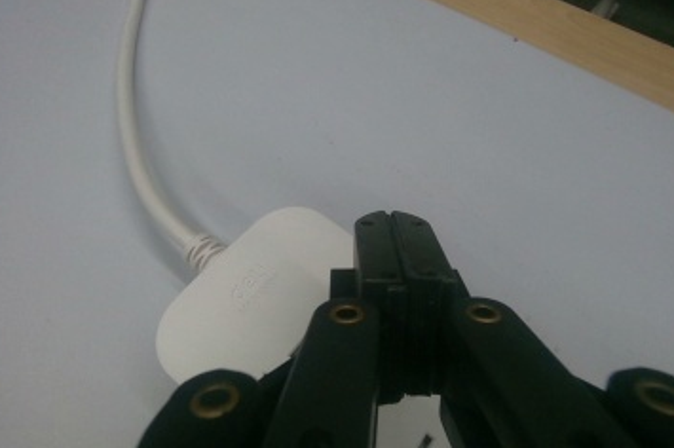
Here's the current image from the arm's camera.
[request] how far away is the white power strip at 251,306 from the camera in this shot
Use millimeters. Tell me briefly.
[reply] Looks like 126mm.
